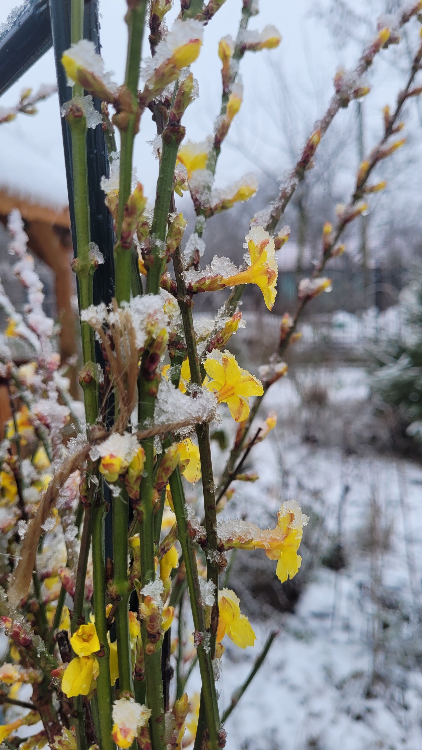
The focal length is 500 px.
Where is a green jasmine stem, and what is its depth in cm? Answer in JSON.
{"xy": [203, 442], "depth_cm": 15.1}
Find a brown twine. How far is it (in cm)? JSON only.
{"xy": [51, 500], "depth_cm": 13.2}
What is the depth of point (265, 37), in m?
0.18
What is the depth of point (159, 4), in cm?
14.2
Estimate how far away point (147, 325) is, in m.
0.12
